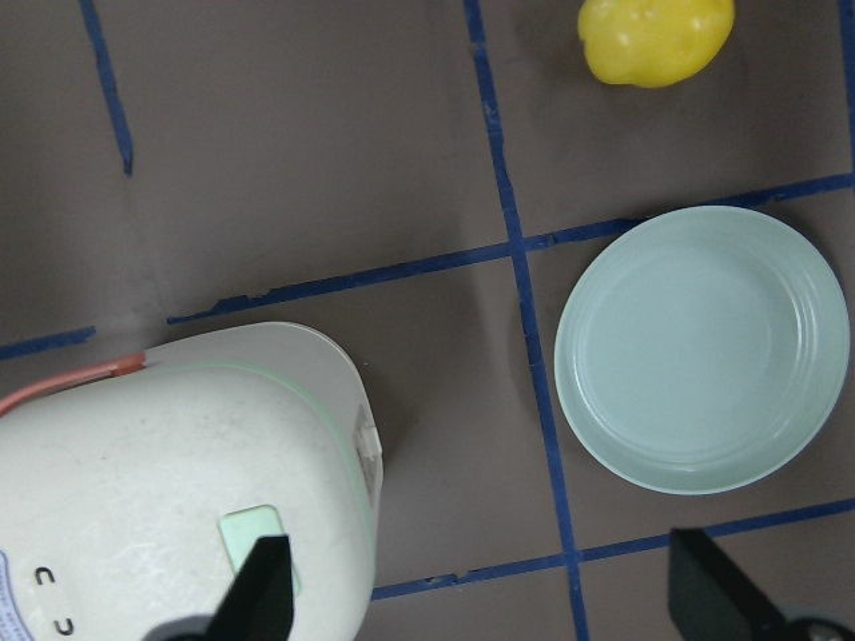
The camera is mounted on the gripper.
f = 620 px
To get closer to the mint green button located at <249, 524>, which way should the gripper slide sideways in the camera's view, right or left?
Left
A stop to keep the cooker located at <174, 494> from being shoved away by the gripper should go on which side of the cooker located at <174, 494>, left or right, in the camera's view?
Left
